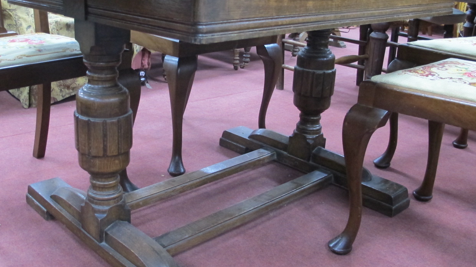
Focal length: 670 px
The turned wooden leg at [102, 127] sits 1.62 m from the camera.
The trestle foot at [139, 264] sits 1.64 m from the camera.
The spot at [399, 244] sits 1.87 m from the camera.
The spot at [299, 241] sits 1.88 m from the camera.
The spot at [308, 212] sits 2.04 m from the camera.
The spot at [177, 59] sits 2.19 m from the camera.
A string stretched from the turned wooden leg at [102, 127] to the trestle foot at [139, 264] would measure 0.35 m.
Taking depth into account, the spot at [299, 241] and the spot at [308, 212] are 0.18 m apart.
